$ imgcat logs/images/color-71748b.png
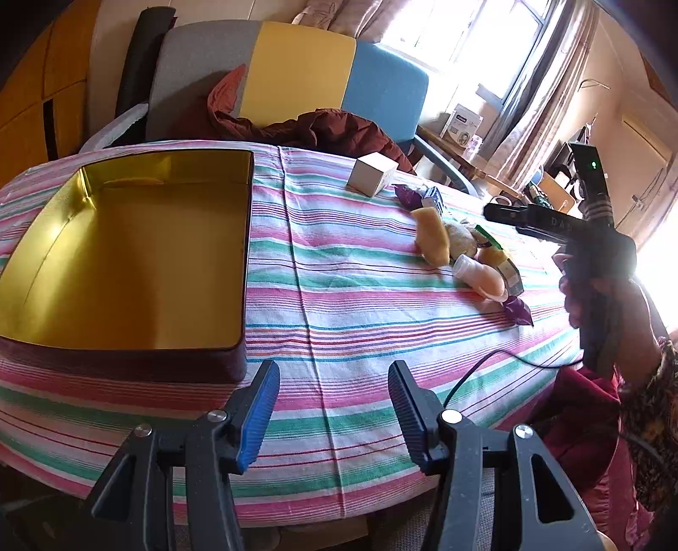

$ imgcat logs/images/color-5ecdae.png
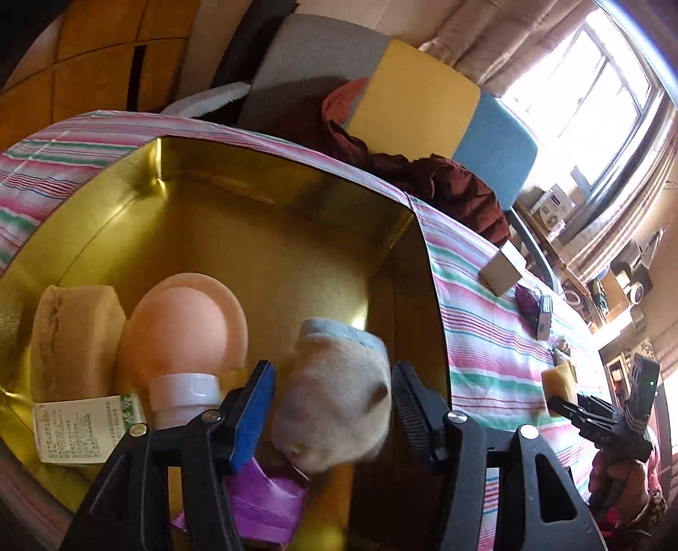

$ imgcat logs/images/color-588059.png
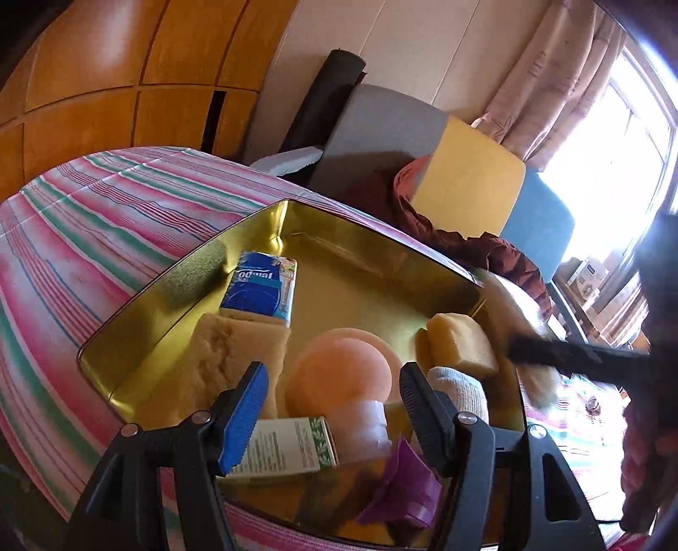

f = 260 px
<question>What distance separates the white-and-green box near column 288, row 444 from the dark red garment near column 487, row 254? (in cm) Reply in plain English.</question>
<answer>approx 67.0 cm</answer>
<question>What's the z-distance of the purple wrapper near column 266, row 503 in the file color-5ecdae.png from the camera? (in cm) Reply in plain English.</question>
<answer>Roughly 7.6 cm from the viewpoint.</answer>
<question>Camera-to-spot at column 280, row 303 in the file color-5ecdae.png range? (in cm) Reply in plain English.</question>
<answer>It's 18.6 cm away.</answer>
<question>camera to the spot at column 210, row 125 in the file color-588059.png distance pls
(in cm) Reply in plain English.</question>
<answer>82.3 cm or so.</answer>
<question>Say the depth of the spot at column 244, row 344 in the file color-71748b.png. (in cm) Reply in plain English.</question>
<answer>Looks like 14.5 cm.</answer>
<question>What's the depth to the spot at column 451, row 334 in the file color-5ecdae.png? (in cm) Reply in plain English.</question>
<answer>23.7 cm or so.</answer>
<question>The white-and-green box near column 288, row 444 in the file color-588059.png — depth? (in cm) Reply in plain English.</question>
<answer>Maybe 11.2 cm.</answer>
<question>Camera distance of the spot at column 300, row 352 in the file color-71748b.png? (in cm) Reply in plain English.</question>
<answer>Approximately 20.3 cm.</answer>
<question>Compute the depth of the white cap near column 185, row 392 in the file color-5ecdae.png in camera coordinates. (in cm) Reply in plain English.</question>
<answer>It's roughly 9.2 cm from the lens.</answer>
